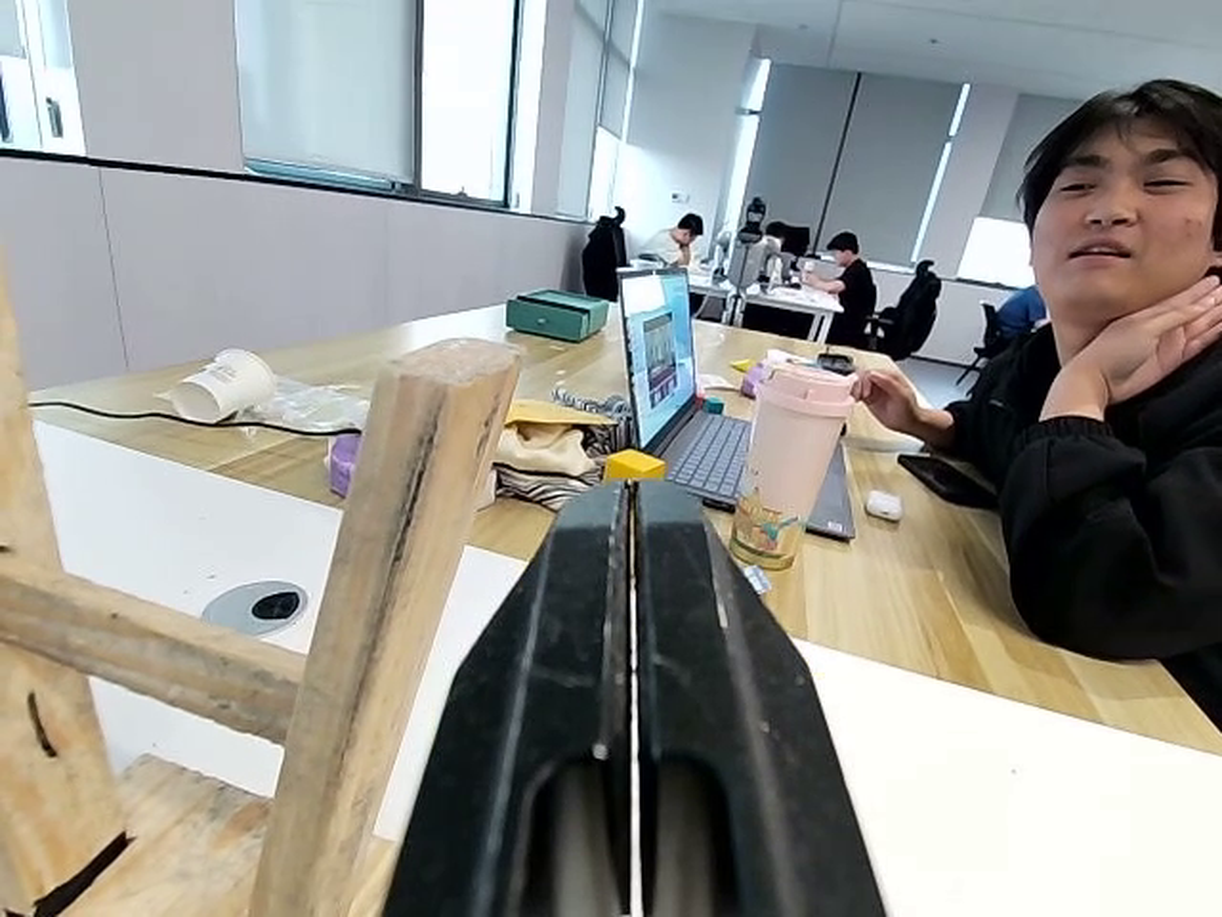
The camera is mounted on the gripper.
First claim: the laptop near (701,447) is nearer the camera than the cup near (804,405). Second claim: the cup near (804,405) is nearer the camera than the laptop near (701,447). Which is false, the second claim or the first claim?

the first claim

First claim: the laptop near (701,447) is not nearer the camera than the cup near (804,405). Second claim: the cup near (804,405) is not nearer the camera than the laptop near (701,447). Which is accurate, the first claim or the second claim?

the first claim

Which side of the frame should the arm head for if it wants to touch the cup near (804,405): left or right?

right

